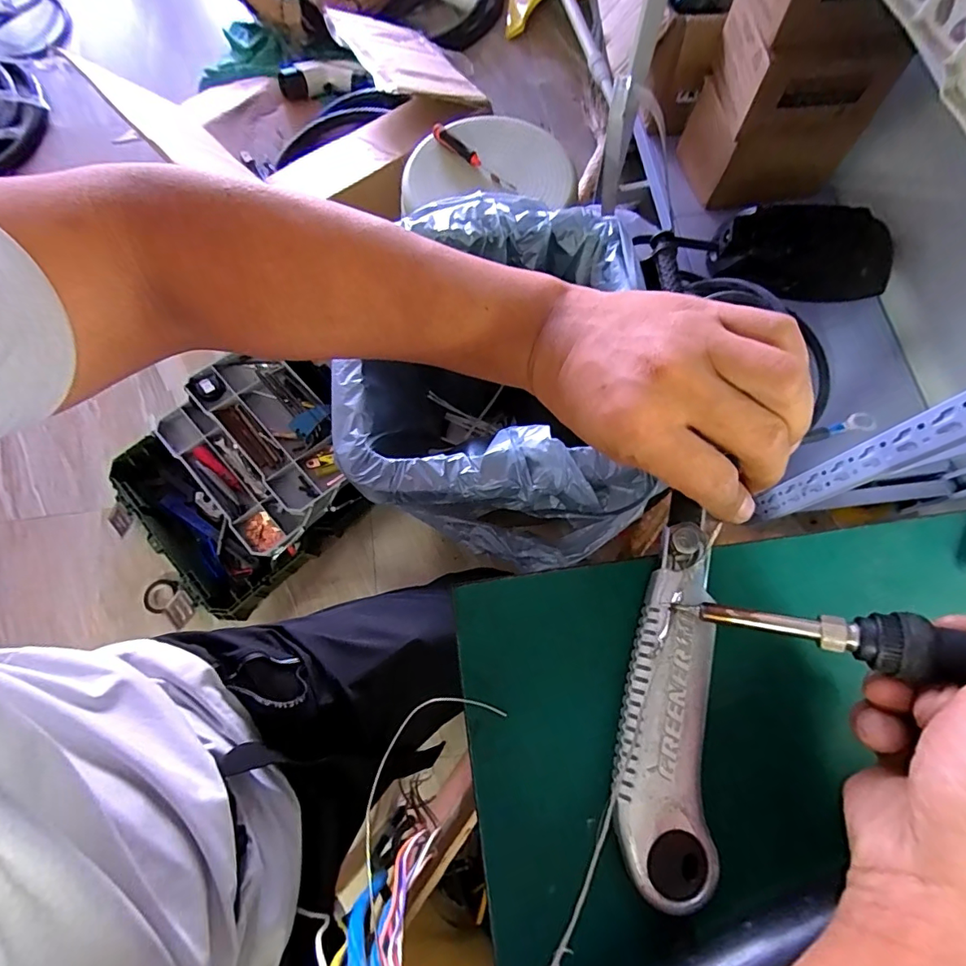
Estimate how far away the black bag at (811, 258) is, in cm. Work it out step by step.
Edges: (707, 254), (893, 254)
Physical span across the view: about 38.4 cm
Span in the image = 893 - 707 = 186 px
Focal length: about 490 px
Distance from the camera = focal length * physical span / span in the image = 490 * 38.4 / 186 = 101.2 cm
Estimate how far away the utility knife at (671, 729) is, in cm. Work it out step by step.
Edges: (674, 494), (674, 916)
Physical span across the view: about 17.8 cm
Span in the image = 916 - 494 = 422 px
Distance from the camera = focal length * physical span / span in the image = 490 * 17.8 / 422 = 20.7 cm
